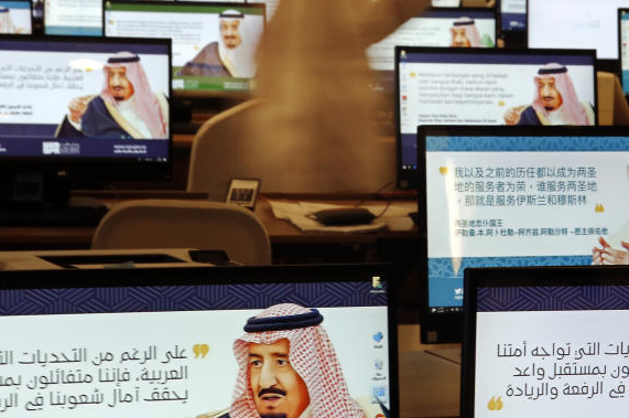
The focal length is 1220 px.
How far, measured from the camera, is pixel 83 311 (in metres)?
1.41

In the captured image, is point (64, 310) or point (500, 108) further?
point (500, 108)

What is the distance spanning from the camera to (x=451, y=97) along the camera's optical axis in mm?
4317

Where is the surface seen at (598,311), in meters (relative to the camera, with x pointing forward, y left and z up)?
(1.48, -0.35, -0.13)

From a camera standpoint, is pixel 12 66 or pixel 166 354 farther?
pixel 12 66

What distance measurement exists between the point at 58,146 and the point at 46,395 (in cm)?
329

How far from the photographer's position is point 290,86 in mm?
3839

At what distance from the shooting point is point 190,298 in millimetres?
1425

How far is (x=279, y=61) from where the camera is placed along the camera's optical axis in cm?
383

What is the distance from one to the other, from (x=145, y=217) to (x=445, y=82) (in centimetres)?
147

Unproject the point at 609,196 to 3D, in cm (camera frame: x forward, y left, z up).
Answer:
(269, -66, 3)

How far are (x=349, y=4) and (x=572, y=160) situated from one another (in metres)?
1.30

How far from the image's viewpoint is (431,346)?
283 centimetres

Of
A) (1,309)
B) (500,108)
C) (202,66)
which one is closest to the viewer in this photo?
(1,309)

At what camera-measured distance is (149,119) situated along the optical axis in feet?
15.2

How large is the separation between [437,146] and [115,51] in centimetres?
221

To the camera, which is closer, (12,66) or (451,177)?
(451,177)

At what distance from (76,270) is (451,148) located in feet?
4.47

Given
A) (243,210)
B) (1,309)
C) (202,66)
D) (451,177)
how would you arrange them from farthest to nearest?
1. (202,66)
2. (243,210)
3. (451,177)
4. (1,309)

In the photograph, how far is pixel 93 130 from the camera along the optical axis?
4578 millimetres

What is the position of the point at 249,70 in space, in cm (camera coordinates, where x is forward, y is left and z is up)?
(652, 35, 74)

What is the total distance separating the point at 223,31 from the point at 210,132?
1.86m

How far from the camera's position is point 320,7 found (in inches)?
147
